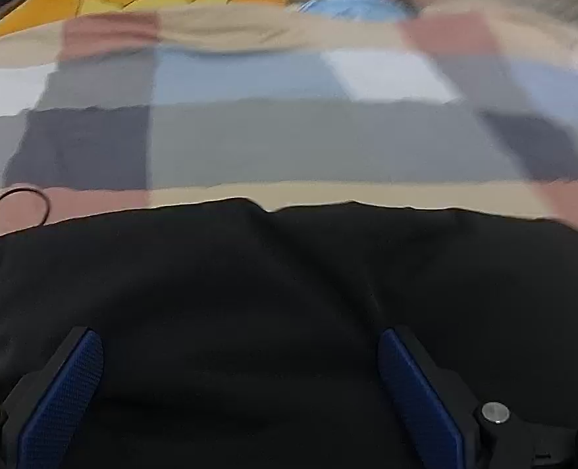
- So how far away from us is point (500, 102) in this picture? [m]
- 0.55 metres
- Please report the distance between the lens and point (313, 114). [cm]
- 48 centimetres
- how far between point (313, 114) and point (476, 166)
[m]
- 0.21 metres
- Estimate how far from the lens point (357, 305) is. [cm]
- 13 centimetres
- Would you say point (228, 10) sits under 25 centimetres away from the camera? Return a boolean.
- false
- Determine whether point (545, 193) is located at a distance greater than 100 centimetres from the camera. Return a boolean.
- false
